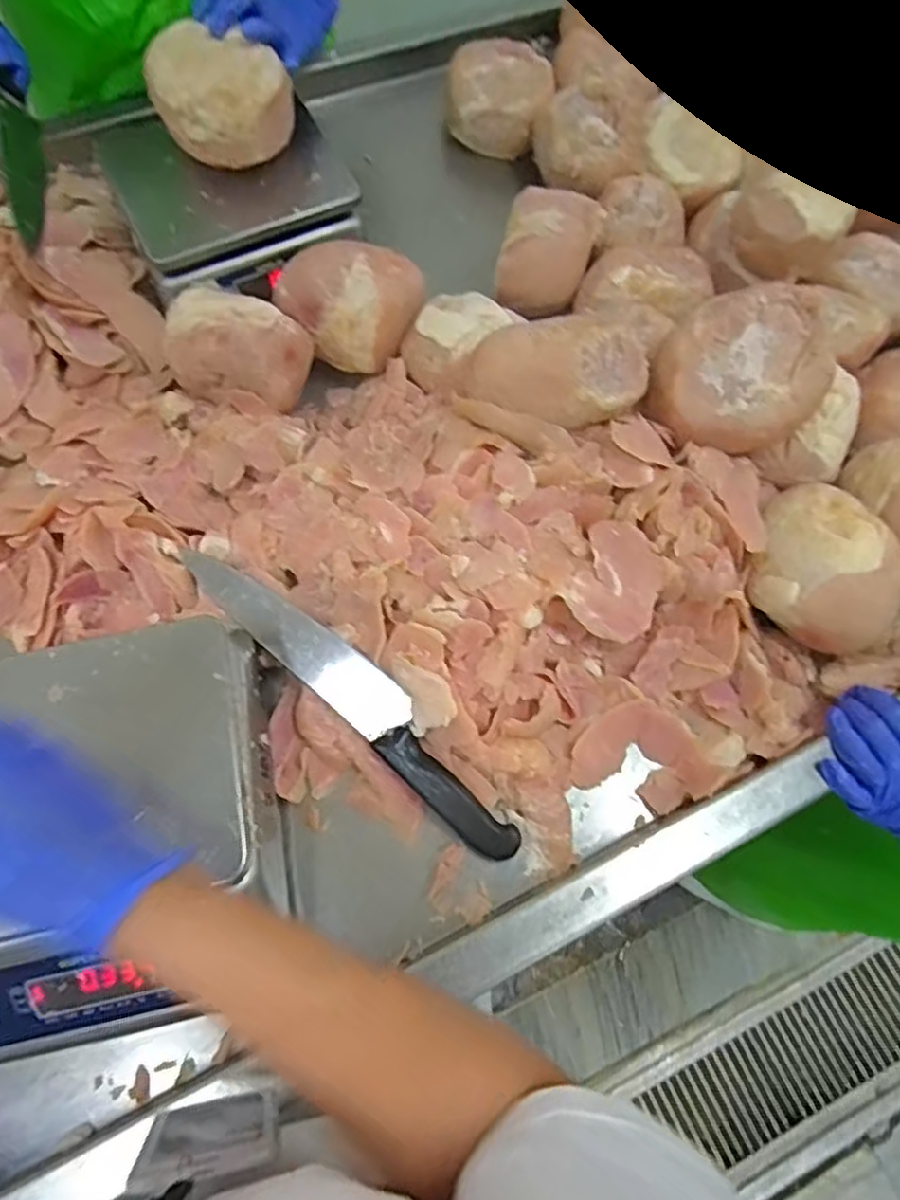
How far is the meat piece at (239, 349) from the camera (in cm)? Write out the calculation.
Opposite edges: (164, 328), (310, 371)
Physical size ≈ 14.7 cm
Size in the image = √((310 - 164)² + (371 - 328)²) = 152 px
Focal length ≈ 680 px
Depth = focal length × physical size / size in the image = 680 × 14.7 / 152 = 65.8 cm
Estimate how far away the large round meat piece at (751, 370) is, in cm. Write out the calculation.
Opposite edges: (651, 369), (836, 369)
Physical size ≈ 16.3 cm
Size in the image = 836 - 651 = 185 px
Depth = focal length × physical size / size in the image = 680 × 16.3 / 185 = 59.9 cm
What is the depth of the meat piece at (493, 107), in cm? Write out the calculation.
Opposite edges: (499, 37), (499, 160)
Physical size ≈ 15.6 cm
Size in the image = 160 - 37 = 123 px
Depth = focal length × physical size / size in the image = 680 × 15.6 / 123 = 86.2 cm
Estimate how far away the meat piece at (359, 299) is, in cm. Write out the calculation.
Opposite edges: (285, 265), (407, 333)
Physical size ≈ 14.2 cm
Size in the image = √((407 - 285)² + (333 - 265)²) = 140 px
Depth = focal length × physical size / size in the image = 680 × 14.2 / 140 = 69.0 cm
